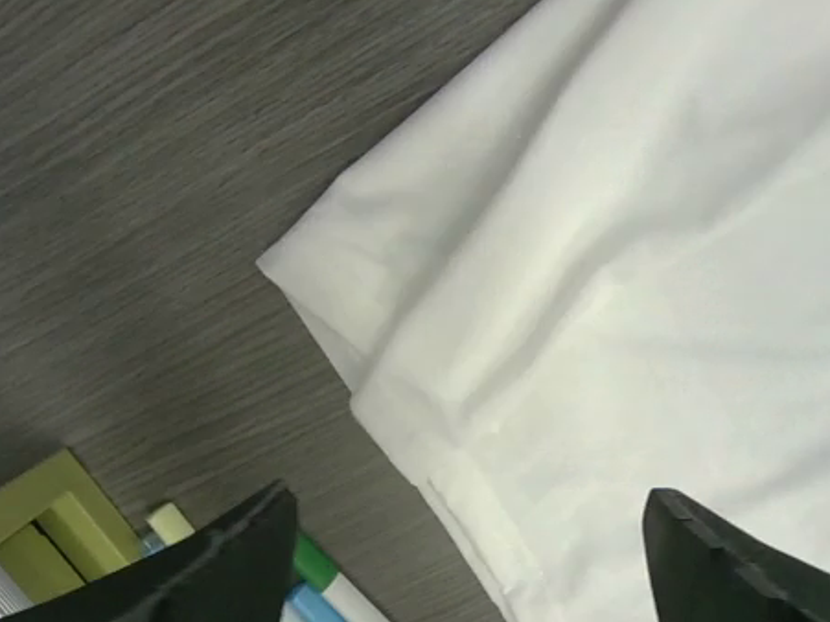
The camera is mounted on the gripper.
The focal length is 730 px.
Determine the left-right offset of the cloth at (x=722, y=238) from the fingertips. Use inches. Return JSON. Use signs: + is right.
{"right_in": 3.4}
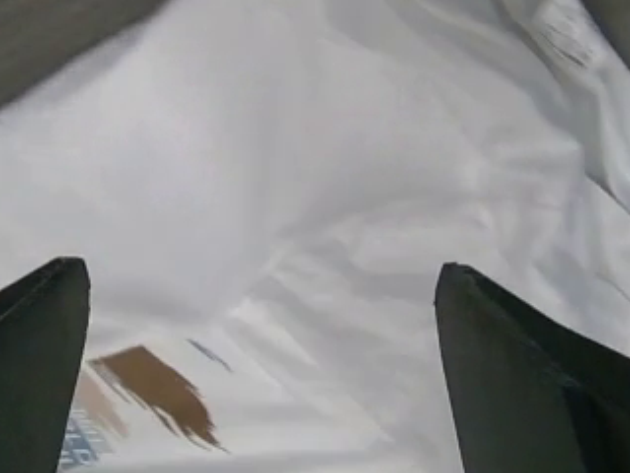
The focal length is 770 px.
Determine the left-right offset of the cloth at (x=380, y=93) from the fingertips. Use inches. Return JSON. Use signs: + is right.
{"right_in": 1.6}
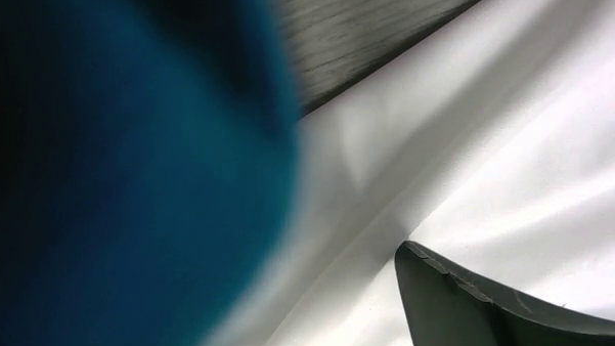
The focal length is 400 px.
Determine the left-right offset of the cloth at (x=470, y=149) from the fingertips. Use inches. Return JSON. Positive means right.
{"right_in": 2.6}
